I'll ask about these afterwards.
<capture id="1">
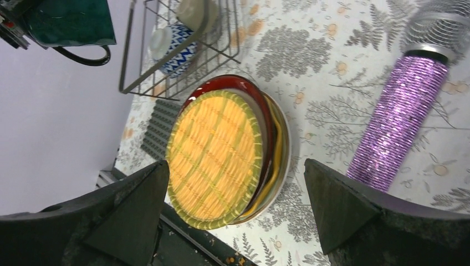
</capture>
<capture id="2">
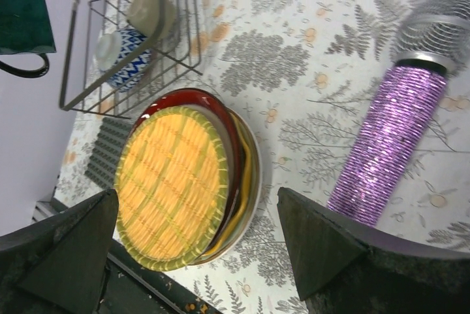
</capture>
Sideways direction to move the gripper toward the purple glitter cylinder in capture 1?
right
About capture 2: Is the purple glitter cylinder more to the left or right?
right
